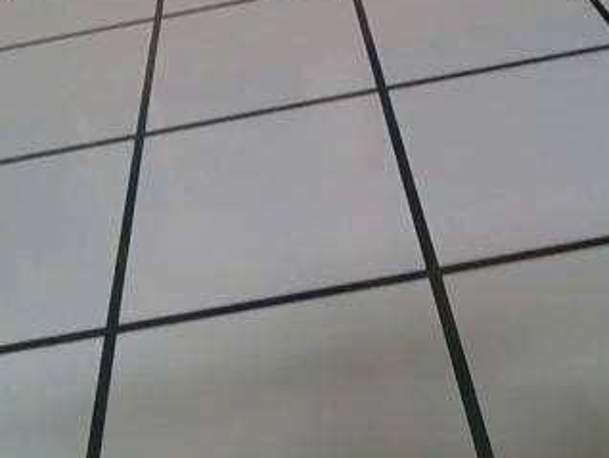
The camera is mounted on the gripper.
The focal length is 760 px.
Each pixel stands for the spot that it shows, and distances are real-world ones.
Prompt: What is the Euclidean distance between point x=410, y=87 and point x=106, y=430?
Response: ~172 mm

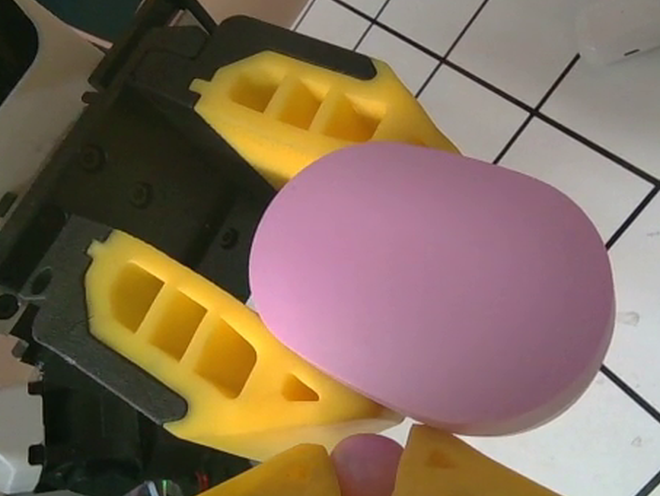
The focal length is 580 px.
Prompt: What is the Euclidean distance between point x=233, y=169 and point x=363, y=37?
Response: ~412 mm

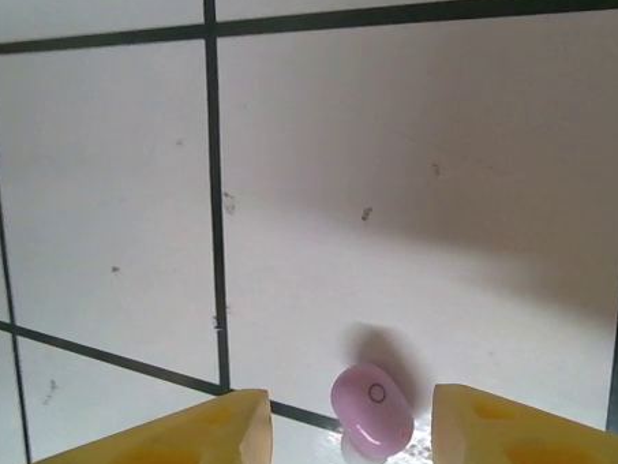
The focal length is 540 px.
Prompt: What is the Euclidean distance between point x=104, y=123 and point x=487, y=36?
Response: ~113 mm

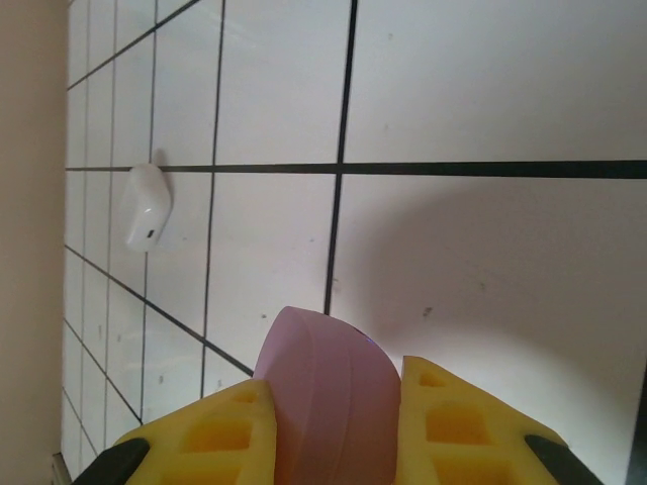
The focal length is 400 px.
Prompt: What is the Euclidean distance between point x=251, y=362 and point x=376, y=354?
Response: ~128 mm

